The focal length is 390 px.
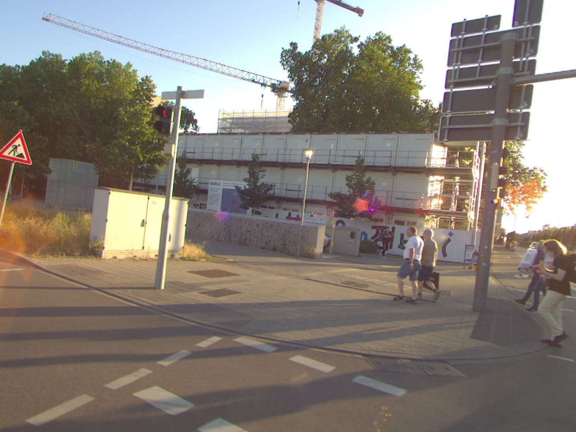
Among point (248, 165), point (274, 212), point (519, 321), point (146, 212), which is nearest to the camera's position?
point (519, 321)

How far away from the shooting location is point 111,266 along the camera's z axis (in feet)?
30.5

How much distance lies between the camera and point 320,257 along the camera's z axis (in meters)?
17.9

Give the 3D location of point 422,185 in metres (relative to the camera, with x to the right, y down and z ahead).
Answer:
(9.67, -2.09, 28.67)

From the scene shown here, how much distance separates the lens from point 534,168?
51.9 metres

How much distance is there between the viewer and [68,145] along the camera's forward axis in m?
59.5

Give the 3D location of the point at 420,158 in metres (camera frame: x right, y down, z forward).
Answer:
(9.47, -3.93, 28.54)

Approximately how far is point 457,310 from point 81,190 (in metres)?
33.7

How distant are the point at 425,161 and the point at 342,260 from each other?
13180mm

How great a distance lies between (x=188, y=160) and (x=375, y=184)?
67.4ft

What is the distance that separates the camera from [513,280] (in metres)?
19.1

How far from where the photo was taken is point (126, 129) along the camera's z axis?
14.1m

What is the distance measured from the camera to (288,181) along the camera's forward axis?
34441 millimetres

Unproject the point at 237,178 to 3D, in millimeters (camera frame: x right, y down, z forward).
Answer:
(-4828, -3453, 37269)

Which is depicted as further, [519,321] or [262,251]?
[262,251]

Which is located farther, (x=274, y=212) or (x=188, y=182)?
(x=188, y=182)

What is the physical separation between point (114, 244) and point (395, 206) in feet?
76.2

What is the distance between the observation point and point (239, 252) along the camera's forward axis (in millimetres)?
17336

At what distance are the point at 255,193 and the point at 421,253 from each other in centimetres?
2254

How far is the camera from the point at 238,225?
799 inches

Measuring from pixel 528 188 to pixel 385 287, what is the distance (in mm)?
45832

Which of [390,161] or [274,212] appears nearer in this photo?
[390,161]

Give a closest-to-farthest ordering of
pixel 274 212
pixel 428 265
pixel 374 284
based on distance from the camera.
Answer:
1. pixel 428 265
2. pixel 374 284
3. pixel 274 212
